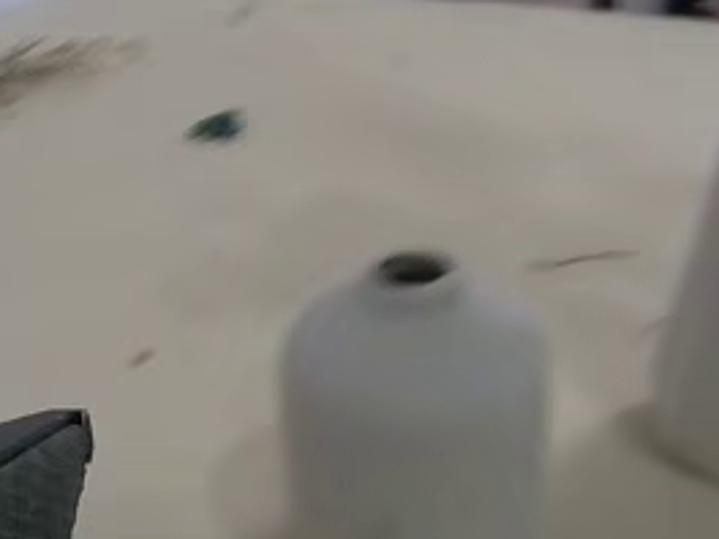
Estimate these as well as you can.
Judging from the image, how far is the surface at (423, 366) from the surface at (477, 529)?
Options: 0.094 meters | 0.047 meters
0.047 meters

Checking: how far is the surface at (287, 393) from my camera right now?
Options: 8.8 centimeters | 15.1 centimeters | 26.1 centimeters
26.1 centimeters

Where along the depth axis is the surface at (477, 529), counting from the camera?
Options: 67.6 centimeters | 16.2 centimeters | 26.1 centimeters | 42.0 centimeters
26.1 centimeters

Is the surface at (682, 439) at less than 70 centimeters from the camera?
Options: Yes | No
Yes

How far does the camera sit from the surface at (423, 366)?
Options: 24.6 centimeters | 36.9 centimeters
24.6 centimeters

